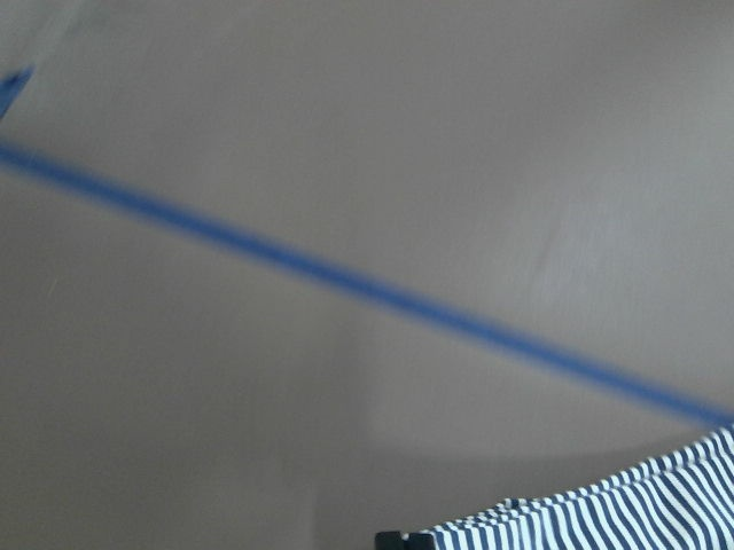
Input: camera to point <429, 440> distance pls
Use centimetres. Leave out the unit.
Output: 21.9
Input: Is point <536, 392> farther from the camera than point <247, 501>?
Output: yes
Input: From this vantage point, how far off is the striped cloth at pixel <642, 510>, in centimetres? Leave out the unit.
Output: 22.2
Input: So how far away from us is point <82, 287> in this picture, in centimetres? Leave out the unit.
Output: 21.6
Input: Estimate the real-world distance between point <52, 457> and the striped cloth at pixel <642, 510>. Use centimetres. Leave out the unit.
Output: 23.4
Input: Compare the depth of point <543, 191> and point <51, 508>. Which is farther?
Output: point <543, 191>
